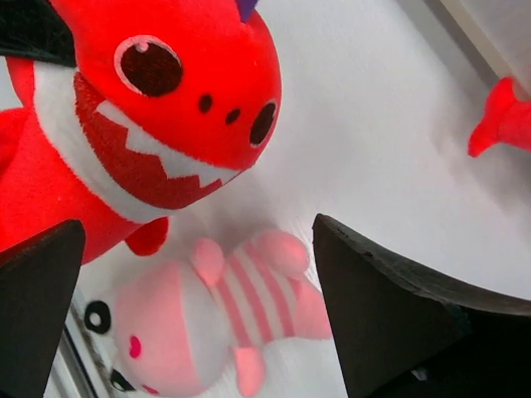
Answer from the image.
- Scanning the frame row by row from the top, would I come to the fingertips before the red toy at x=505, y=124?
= no
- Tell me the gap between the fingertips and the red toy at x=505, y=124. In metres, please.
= 0.279
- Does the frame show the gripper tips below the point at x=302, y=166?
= yes
